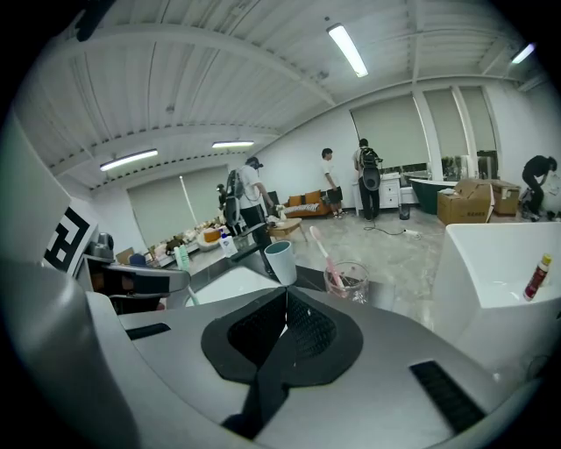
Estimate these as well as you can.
Estimate the camera's range to the surface at <326, 250>. Use centimetres. Answer in a sentence.
The z-distance from the camera to the surface at <326, 250> is 191 cm.

The surface at <249, 208> and the surface at <357, 225>: which is further from the camera? Answer in a sentence.
Of the surface at <249, 208> and the surface at <357, 225>, the camera is farther from the surface at <357, 225>.

Please report the distance between the lens and the surface at <269, 250>. Use centimetres. Answer in a sentence.
The surface at <269, 250> sits 40 cm from the camera.

Find the depth of the surface at <341, 105>. Use centimetres. Answer in a sentence.
Along the camera's viewing axis, the surface at <341, 105> is 251 cm out.

How far would I have to move to get from the surface at <326, 250> to the surface at <269, 250> in a straight line? Use centimetres. Answer in a sentence.
The Euclidean distance from the surface at <326, 250> to the surface at <269, 250> measures 167 cm.

The surface at <306, 203> is less than 500 cm from camera, true? (Y/N)
Y

